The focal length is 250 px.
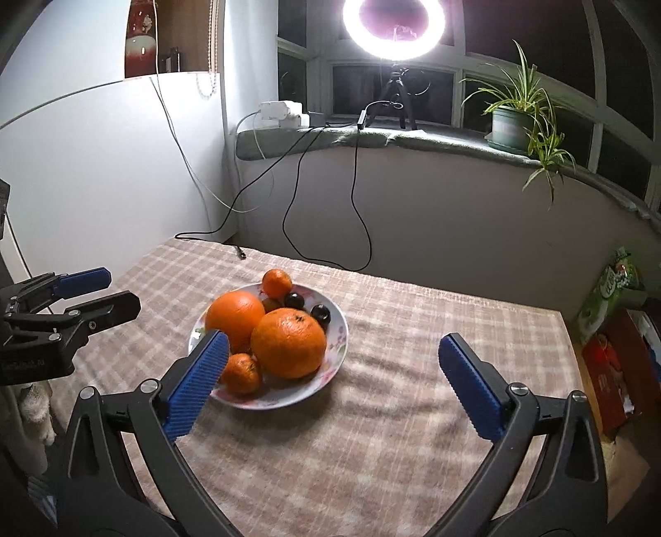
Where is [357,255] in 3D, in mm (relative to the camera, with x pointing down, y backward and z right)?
(-15, -702, 70)

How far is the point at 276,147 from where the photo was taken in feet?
1.972

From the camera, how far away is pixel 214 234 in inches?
27.66

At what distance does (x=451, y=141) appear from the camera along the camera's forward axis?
18.60 inches

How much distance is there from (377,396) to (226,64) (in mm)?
833

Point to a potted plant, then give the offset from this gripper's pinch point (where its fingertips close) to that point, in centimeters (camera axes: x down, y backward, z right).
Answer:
(513, 123), offset (-35.8, -28.8, 42.3)

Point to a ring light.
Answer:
(394,29)

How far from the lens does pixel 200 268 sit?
1.361 ft

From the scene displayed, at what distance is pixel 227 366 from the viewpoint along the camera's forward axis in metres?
0.199

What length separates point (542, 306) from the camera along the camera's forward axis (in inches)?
22.54

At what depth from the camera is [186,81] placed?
0.437 meters

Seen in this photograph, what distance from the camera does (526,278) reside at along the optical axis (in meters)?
0.553

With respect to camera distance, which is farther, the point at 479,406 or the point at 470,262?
the point at 470,262

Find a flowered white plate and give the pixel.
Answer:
[337,326]

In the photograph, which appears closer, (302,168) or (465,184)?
(465,184)

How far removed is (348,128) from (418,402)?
21.86 inches

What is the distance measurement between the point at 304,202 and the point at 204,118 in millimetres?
371

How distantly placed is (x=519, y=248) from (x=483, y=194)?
0.600 feet

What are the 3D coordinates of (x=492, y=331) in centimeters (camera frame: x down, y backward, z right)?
(9.5, -28.8, 21.9)

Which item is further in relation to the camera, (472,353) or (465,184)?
(465,184)
